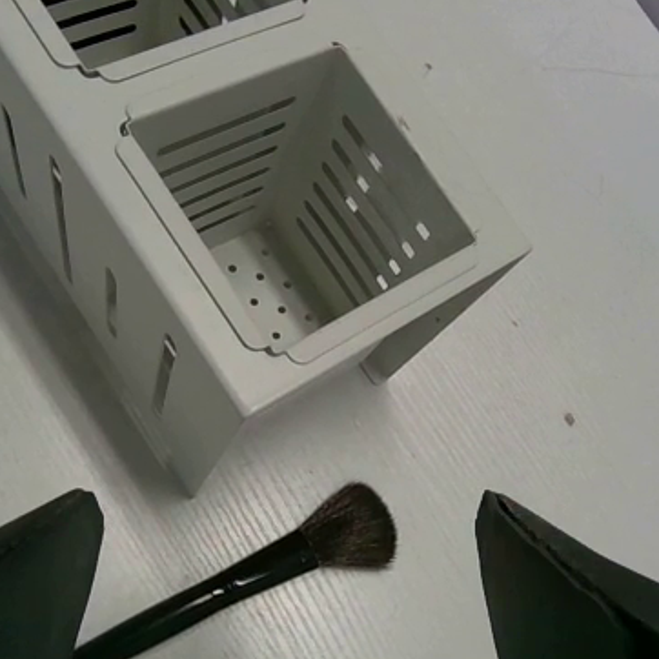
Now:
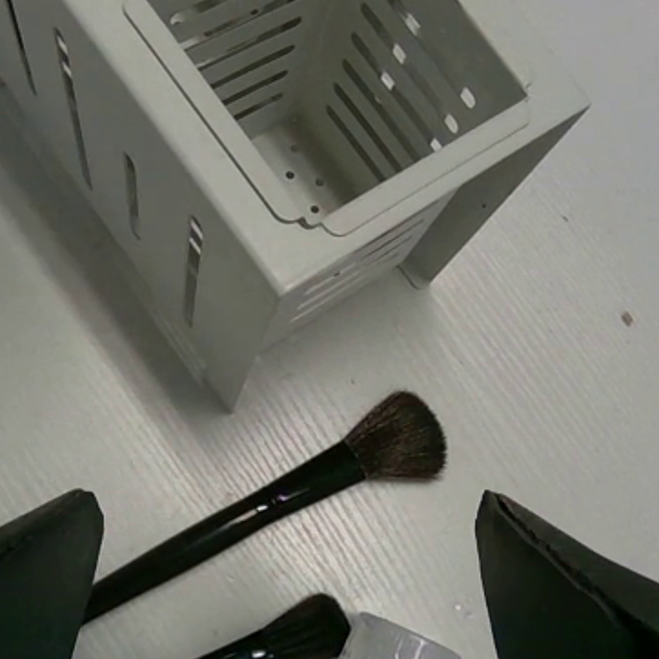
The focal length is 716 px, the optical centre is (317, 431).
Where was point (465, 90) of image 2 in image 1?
[420, 224]
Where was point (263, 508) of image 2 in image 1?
[219, 592]
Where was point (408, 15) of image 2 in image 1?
[372, 154]
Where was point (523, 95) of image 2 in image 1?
[472, 240]
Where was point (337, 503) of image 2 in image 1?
[291, 588]
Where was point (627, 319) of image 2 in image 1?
[569, 420]
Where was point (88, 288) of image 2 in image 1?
[61, 372]
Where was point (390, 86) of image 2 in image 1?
[354, 209]
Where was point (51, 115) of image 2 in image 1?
[38, 216]
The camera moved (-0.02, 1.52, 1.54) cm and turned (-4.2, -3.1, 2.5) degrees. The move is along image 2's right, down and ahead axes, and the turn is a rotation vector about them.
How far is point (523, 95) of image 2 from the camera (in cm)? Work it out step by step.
In image 1: (472, 240)
Lens distortion: small
Without the rotation = (472, 240) rotated by (4.2, 3.1, -2.5) degrees = (507, 172)
Disparity in y = 172 - 95 = 77 px
Pixels from centre = 172 - 431 = -259 px
Depth = (focal length × move down - pixels from centre × move ahead) / disparity = (716 × 1.52 - (-259) × 1.54) / 77 = (1088.32 - (-398.86)) / 77 = 1487.18 / 77 = 19.3 cm
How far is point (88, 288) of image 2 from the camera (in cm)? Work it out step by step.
In image 1: (61, 372)
Lens distortion: small
Without the rotation = (61, 372) rotated by (4.2, 3.1, -2.5) degrees = (99, 331)
Disparity in y = 331 - 288 = 43 px
Pixels from centre = 331 - 431 = -100 px
Depth = (focal length × move down - pixels from centre × move ahead) / disparity = (716 × 1.52 - (-100) × 1.54) / 43 = (1088.32 - (-154)) / 43 = 1242.32 / 43 = 28.9 cm
